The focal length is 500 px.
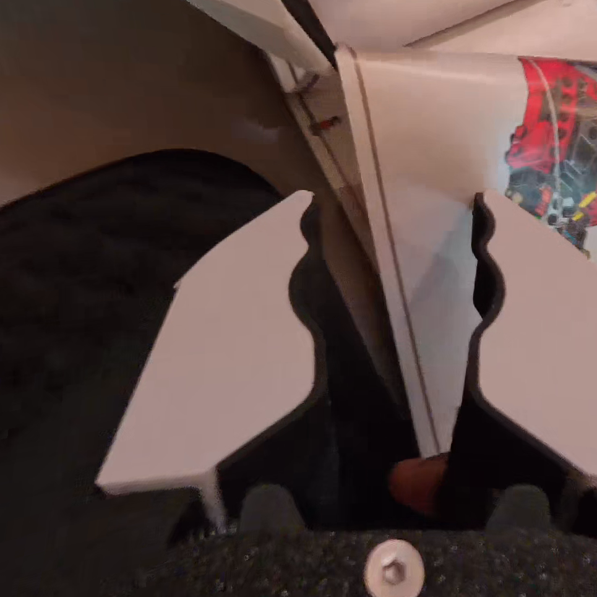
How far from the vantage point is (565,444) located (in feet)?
0.21

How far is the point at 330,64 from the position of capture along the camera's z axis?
12.2 cm

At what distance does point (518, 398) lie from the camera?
0.227 ft

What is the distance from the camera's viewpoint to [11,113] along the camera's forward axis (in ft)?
0.61

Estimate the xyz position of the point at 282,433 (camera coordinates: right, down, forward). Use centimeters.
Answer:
(-0.1, 1.8, 7.3)

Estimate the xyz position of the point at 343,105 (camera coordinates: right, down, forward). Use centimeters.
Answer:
(1.6, -6.8, 16.9)

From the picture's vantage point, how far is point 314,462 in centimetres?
8.3

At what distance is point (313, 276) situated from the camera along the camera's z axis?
0.516 ft

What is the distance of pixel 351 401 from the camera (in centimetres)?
14.7

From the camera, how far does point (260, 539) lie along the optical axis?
59 mm

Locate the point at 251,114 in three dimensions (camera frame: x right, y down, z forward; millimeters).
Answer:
(-15, -66, 177)

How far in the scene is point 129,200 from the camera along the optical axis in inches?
6.34
